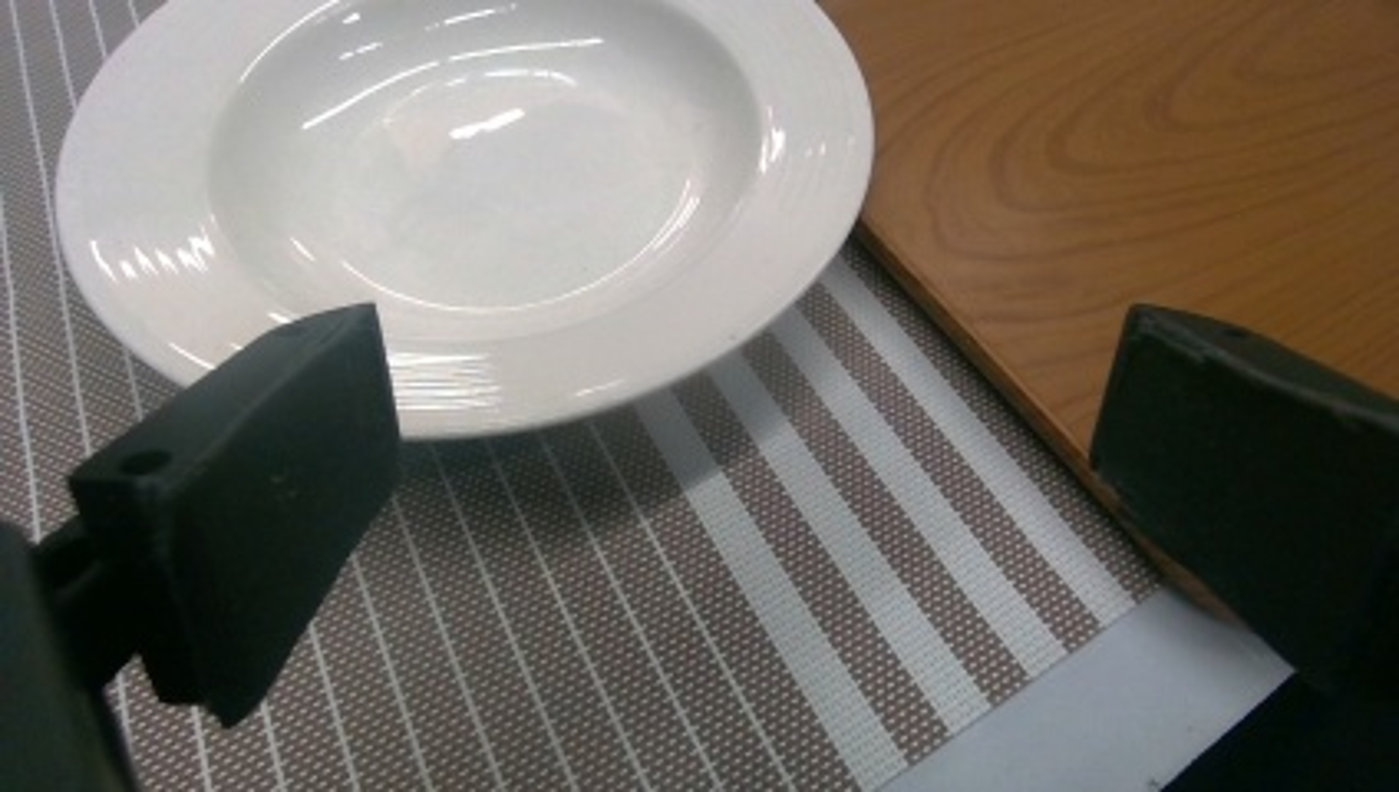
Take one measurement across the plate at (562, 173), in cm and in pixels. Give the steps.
True size ~ 19.3 cm
Opposite edges: (61, 219), (852, 219)
Apparent size = 852 - 61 = 791 px
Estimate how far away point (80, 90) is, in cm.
23.9
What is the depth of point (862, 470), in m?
0.182
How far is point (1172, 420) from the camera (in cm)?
7.6
